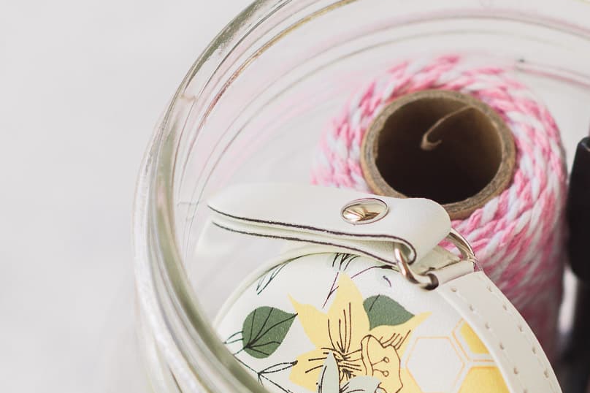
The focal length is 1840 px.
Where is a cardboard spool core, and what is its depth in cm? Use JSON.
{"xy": [439, 150], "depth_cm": 26.6}
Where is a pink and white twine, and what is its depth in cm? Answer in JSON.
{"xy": [508, 215], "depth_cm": 25.0}
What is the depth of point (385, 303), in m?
0.233
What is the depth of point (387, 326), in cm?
23.2
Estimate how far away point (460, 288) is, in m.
0.230
